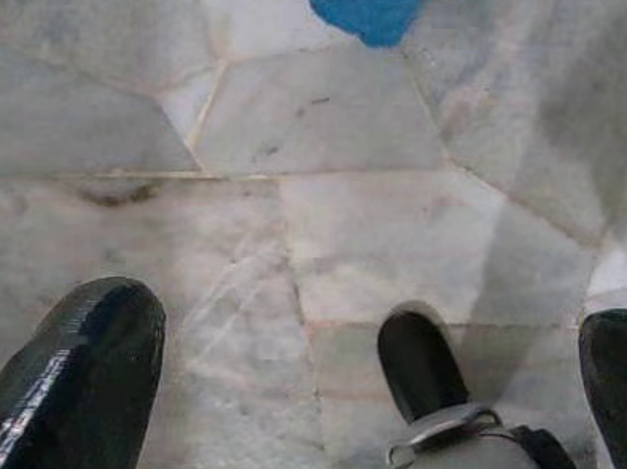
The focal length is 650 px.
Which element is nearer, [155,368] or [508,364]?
[155,368]

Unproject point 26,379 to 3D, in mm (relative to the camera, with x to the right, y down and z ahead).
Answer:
(-30, 15, 67)

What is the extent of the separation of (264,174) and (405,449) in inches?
13.64

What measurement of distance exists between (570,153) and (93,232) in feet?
1.596

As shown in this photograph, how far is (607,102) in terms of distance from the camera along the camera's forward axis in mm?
608

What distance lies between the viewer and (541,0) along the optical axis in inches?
24.38

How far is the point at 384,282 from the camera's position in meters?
0.634

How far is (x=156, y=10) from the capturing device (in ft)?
2.206

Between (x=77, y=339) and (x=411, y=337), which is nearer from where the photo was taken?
(x=77, y=339)

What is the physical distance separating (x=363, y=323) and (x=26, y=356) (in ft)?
1.889

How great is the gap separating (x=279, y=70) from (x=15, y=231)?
1.073ft

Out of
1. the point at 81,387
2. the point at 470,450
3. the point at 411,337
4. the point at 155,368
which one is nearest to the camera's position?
the point at 81,387

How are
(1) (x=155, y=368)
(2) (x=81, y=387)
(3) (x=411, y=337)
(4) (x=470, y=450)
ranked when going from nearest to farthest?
(2) (x=81, y=387), (1) (x=155, y=368), (4) (x=470, y=450), (3) (x=411, y=337)

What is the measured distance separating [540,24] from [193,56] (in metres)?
0.341

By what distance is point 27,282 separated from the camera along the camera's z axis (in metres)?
0.690

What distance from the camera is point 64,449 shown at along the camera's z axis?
6.3 cm

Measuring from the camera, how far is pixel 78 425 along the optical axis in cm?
6.6

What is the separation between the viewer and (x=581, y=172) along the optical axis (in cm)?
61.0

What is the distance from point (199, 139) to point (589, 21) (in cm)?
39.4

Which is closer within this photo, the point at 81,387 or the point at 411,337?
the point at 81,387

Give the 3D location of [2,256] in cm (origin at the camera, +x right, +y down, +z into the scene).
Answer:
(-33.2, 2.5, 69.4)

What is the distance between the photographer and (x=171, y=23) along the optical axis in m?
0.670

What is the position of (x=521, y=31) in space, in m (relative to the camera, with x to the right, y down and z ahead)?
(0.199, -0.194, 0.621)
